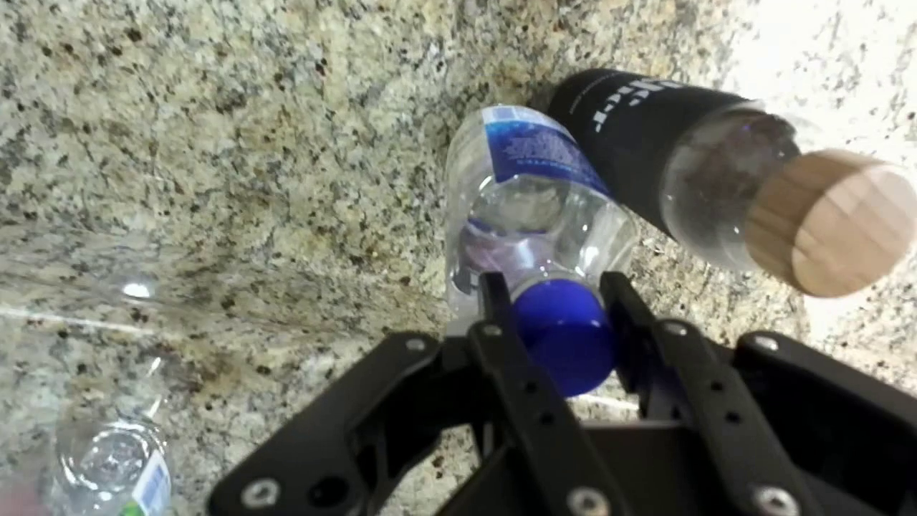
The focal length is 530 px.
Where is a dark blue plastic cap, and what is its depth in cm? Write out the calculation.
Pixel: (562, 319)
Opposite edges: (541, 282), (594, 388)
Size in pixels = sqrt((594 - 541)^2 + (388 - 282)^2) = 119 px
Physical size: about 3.3 cm
Distance = focal length * physical size / size in pixels = 530 * 3.3 / 119 = 14.7 cm
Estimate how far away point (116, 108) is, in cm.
32.4
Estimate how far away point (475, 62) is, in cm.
34.9
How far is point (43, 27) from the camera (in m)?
0.30
